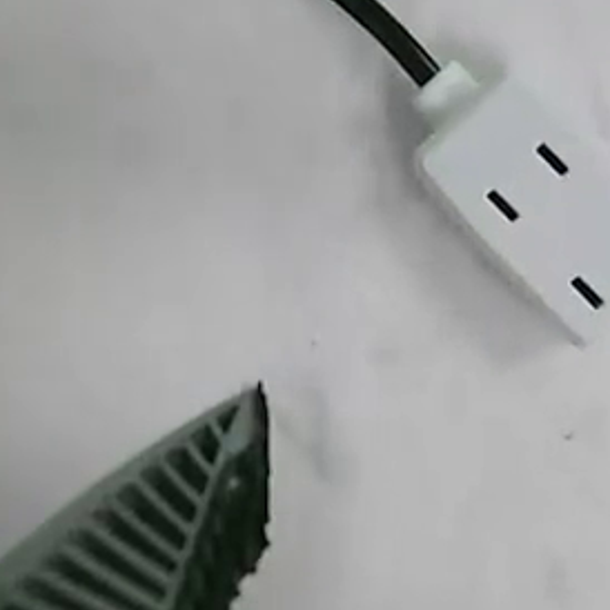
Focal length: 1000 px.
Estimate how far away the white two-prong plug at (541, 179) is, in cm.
18.4
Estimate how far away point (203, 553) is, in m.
0.099
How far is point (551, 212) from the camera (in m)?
0.188
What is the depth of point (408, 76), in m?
0.205
